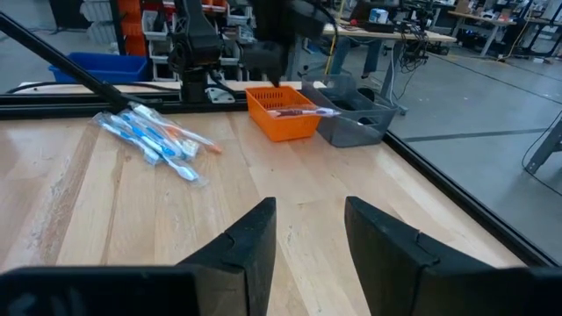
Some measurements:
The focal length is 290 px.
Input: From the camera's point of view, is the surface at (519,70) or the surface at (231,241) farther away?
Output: the surface at (519,70)
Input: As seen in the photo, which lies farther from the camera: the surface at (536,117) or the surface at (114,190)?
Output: the surface at (536,117)
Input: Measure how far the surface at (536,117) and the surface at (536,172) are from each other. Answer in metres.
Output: 1.55 m
